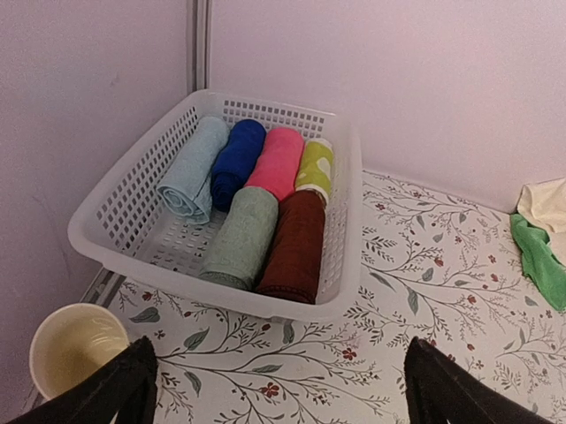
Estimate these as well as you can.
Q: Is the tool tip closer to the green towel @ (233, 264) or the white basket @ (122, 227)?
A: the green towel
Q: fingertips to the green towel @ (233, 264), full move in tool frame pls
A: left by 4.4 cm; down by 7.5 cm; forward by 15.8 cm
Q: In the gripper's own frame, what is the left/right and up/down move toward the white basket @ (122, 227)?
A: left by 17.5 cm; down by 6.2 cm
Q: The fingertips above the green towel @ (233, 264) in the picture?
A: no
